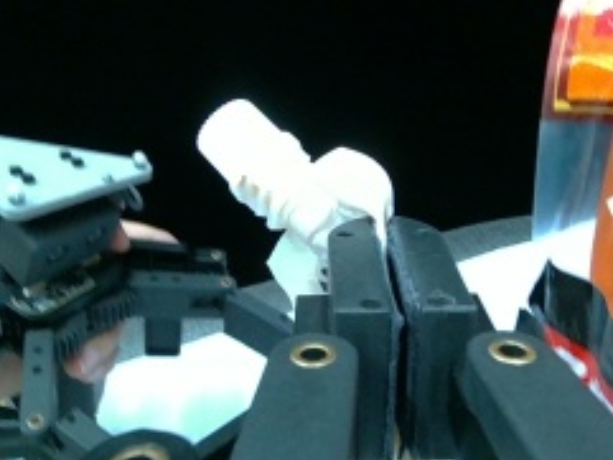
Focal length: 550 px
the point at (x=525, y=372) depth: 65 mm.
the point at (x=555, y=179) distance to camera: 187 mm.
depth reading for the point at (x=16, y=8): 876 mm.
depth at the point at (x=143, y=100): 996 mm.
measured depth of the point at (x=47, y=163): 230 mm.
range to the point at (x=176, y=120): 1030 mm.
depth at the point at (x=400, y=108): 1110 mm.
